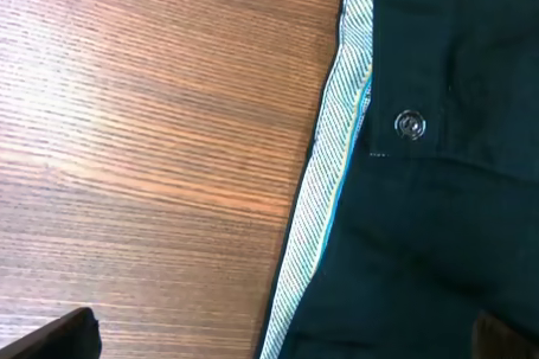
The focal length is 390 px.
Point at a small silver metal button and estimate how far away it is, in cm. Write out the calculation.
Position in the image: (410, 124)
Edge pixels: (404, 138), (417, 111)
Apparent span = √((417 − 404)² + (138 − 111)²) = 30 px
True span ≈ 1.5 cm
Distance = focal length × true span ÷ apparent span = 390 × 1.5 ÷ 30 = 19.5 cm
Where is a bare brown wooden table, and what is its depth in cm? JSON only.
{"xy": [87, 132], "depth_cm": 18.0}
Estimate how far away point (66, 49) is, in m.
0.17
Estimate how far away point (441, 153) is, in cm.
20.6
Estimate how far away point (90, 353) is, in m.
0.09
